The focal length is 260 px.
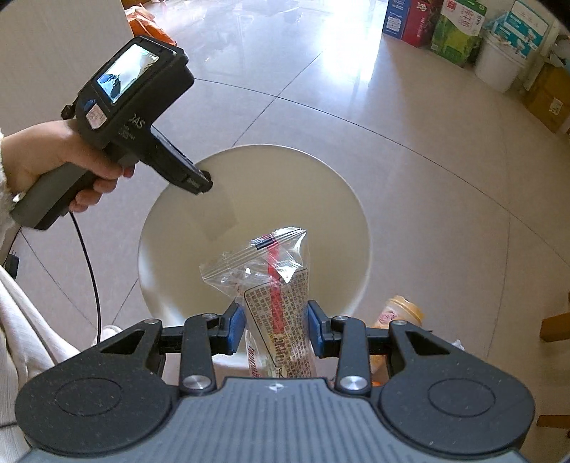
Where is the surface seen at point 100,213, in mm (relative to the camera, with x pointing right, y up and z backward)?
(-463, 74, -587)

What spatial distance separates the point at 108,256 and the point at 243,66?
2.340 ft

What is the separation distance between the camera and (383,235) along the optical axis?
0.54m

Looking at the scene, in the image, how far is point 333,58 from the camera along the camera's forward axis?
2.461 feet

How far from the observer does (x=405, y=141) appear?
617mm

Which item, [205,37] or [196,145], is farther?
[205,37]

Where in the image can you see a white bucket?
[498, 60]

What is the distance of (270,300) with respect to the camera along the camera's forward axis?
12.0 centimetres

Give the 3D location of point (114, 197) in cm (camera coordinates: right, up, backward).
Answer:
(-42.8, 11.6, -60.5)

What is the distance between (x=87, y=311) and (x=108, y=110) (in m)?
0.55

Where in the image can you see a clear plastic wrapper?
(274, 281)

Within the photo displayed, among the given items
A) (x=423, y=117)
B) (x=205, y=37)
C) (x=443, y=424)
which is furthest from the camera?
(x=205, y=37)

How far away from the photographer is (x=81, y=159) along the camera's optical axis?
13.2cm

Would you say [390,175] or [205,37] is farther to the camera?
[205,37]

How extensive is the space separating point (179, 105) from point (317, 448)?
866 mm

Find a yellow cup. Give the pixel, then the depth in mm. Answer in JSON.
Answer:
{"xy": [398, 313], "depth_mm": 412}

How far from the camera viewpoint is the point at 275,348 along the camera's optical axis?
4.82 inches

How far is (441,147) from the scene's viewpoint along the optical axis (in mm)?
612

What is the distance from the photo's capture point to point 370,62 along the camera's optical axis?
747mm

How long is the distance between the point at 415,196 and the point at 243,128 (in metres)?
0.47
